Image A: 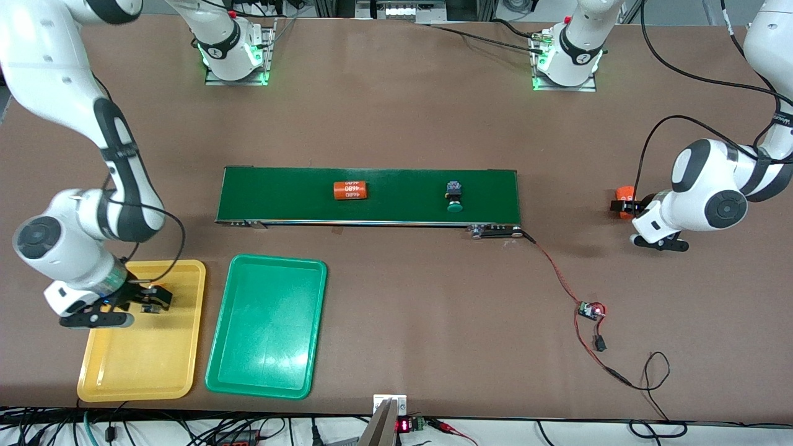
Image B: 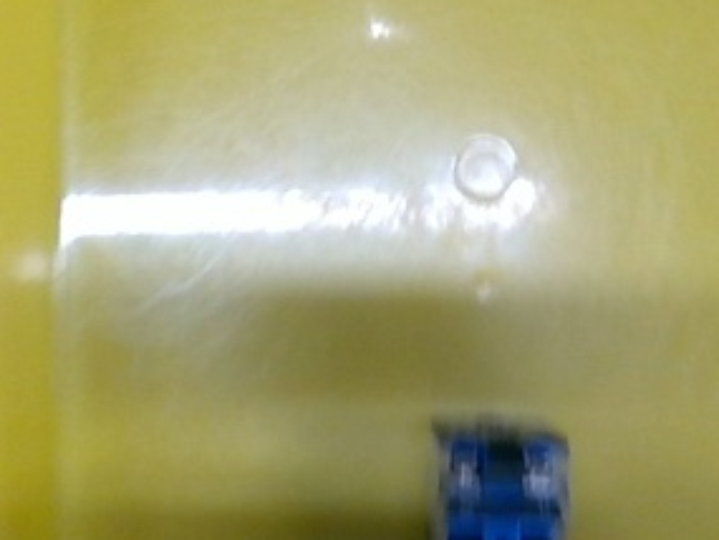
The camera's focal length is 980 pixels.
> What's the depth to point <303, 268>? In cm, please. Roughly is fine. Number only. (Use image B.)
25
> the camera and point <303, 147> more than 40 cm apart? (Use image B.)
nope
